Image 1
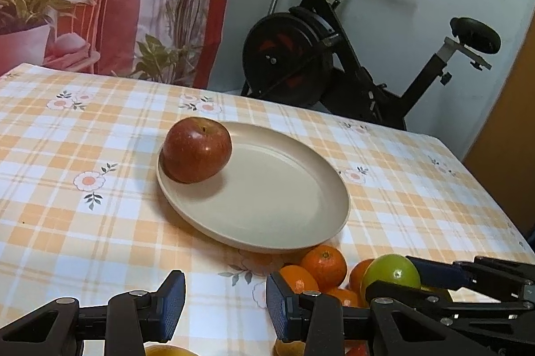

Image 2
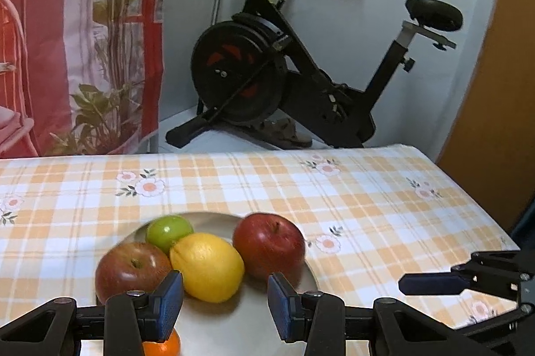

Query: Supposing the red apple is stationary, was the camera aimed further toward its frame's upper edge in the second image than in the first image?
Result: yes
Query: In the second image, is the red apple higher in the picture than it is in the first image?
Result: no
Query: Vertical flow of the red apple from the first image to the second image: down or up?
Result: down
